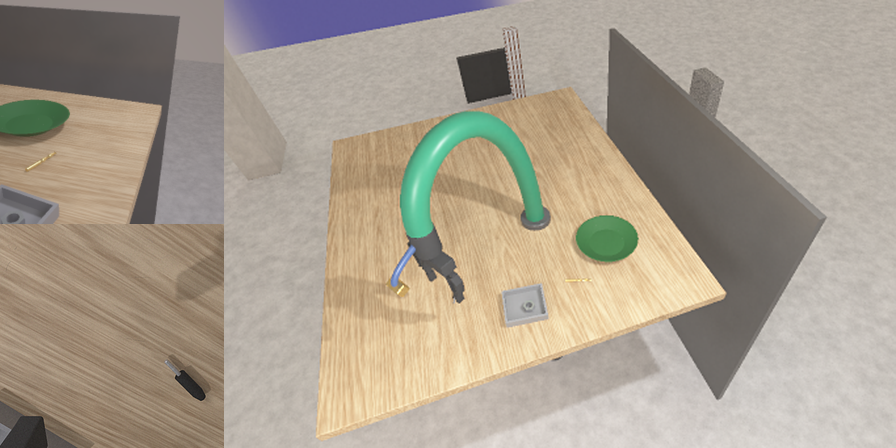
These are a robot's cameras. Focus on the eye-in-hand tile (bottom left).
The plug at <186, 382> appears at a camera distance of 0.21 metres.
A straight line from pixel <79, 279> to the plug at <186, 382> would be 0.12 metres long.
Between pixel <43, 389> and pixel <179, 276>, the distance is 0.15 metres.
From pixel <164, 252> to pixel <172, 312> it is 0.05 metres.
